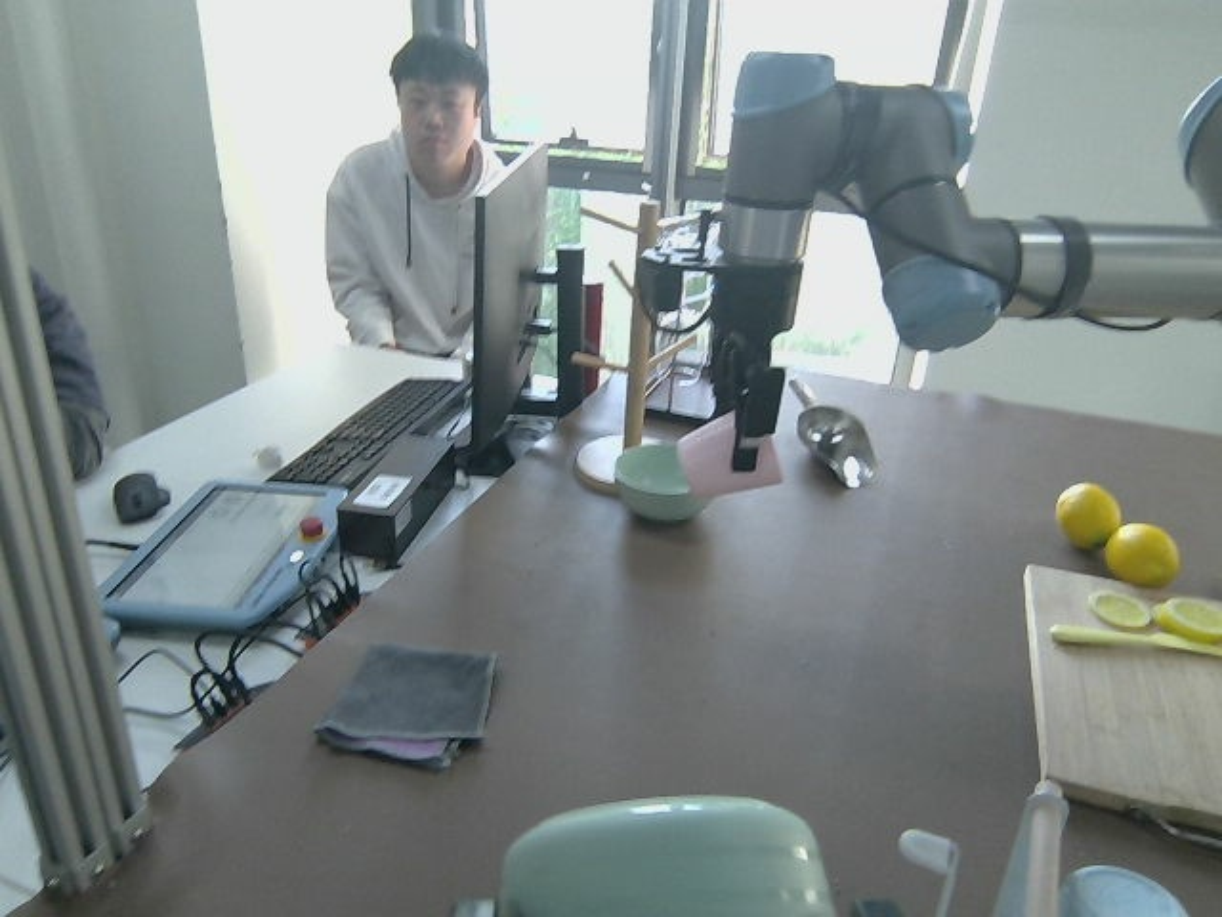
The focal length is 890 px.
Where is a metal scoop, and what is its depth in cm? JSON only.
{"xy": [833, 434], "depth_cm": 118.7}
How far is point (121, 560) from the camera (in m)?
1.06
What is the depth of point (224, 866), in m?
0.61
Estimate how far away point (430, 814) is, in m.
0.66
